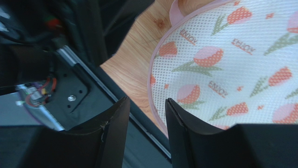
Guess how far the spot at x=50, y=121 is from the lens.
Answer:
I'd estimate 28.9 cm.
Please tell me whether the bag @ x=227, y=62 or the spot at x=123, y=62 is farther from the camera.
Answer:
Probably the spot at x=123, y=62.
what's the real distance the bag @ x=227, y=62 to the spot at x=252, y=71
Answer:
I get 2.4 cm.
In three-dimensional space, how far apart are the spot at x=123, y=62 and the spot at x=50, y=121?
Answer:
Roughly 19.2 cm.
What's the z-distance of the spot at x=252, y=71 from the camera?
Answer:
Around 14.6 cm.
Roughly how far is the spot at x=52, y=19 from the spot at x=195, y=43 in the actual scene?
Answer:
It's about 13.5 cm.
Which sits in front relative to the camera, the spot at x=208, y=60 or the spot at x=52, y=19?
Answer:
I'd say the spot at x=52, y=19.
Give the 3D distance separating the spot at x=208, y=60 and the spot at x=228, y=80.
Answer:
Around 2.9 cm, point to point.
